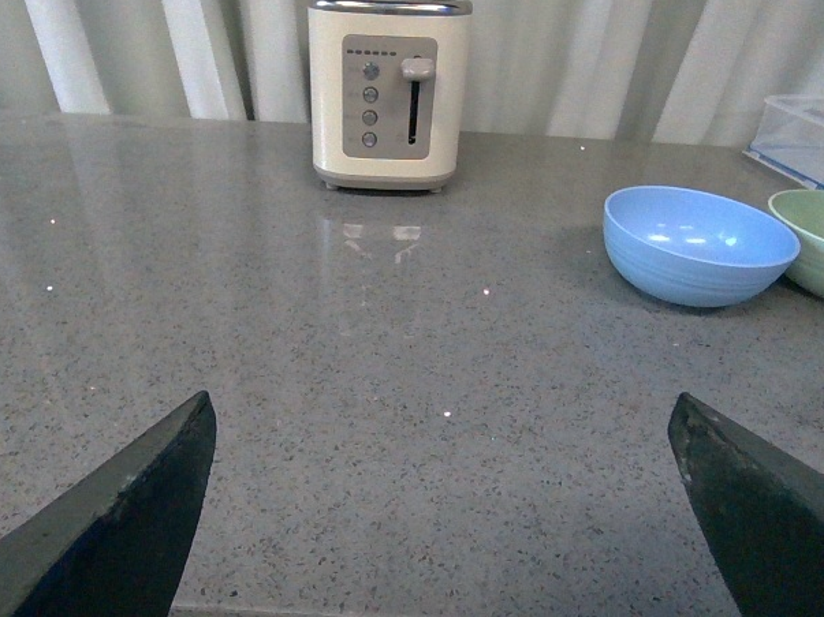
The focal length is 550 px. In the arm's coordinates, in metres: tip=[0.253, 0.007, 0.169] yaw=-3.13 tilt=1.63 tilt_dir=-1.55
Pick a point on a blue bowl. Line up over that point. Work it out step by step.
Blue bowl: pixel (724, 268)
Spot straight below the gripper: below the image
Error right in the image ≈ 0.214 m
Error up in the image ≈ 0.242 m
Image right, in the arm's axes = (cos(yaw), sin(yaw)) = (cos(-3.13), sin(-3.13)) = (-1.000, -0.012)
Image up, in the arm's axes = (-sin(yaw), cos(yaw)) = (0.012, -1.000)
Move = error right * image right + error up * image up = 0.214 * (-1.000, -0.012) + 0.242 * (0.012, -1.000) = (-0.211, -0.245) m
New position = tip + move = (0.253, 0.007) + (-0.211, -0.245) = (0.042, -0.238) m
Length of the move = sqrt((-0.211)^2 + (-0.245)^2) = 0.323 m
Lined up already (within 0.02 m)? 0.323 >= 0.02, so no
